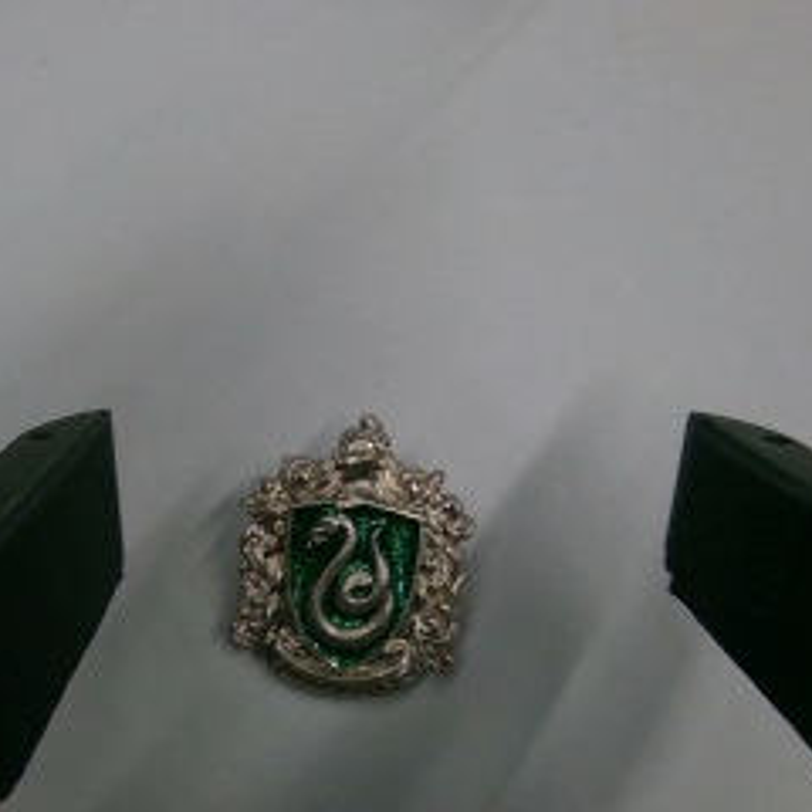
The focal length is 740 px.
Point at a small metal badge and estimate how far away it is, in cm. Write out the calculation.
Pixel: (360, 532)
Edges: (240, 543), (459, 566)
Apparent size = √((459 − 240)² + (566 − 543)²) = 220 px
Actual size ≈ 3.4 cm
Depth = focal length × actual size ÷ apparent size = 740 × 3.4 ÷ 220 = 11.4 cm
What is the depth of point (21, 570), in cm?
7.1
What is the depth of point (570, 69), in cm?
16.4
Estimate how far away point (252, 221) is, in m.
0.143
